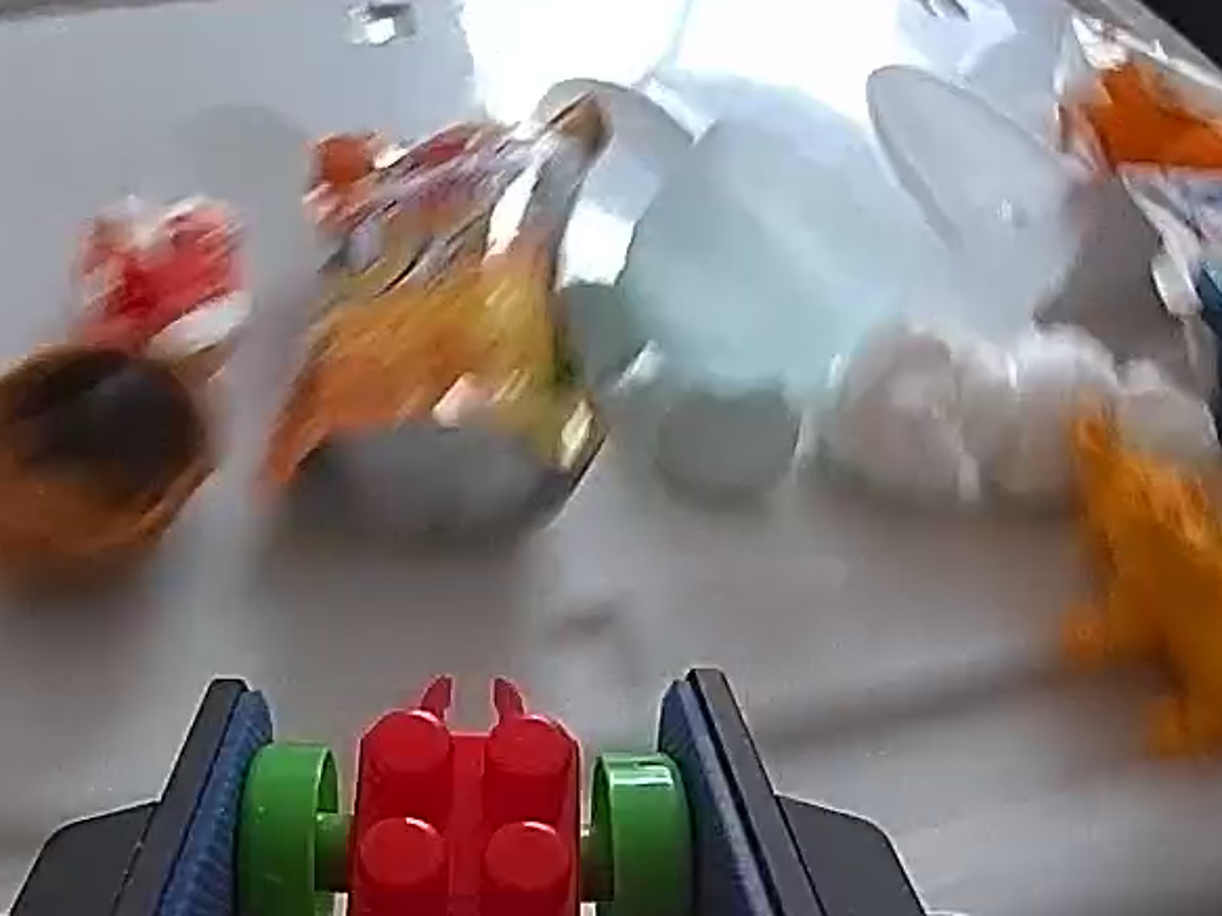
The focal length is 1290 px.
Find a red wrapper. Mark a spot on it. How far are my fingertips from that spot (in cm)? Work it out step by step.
Where the fingertips would meet: at (473, 750), depth ≈ 13.1 cm
Red wrapper: at (162, 281), depth ≈ 29.6 cm
Forward = object depth − fingertip depth = 29.6 − 13.1 = 16.5 cm
Right of the fingertips ≈ -7.3 cm
Down from the fingertips ≈ -6.6 cm
Distance = √(forward² + right² + down²) = √(16.5² + (-7.3)² + (-6.6)²) = 19.2 cm
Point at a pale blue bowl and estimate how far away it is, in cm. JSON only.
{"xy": [759, 281], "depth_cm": 28.1}
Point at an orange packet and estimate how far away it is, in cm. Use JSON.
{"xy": [1179, 124], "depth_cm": 35.4}
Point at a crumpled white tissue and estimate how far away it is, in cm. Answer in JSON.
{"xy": [969, 386], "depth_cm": 26.6}
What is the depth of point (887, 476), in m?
0.270
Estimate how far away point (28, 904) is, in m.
0.084
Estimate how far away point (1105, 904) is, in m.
0.197
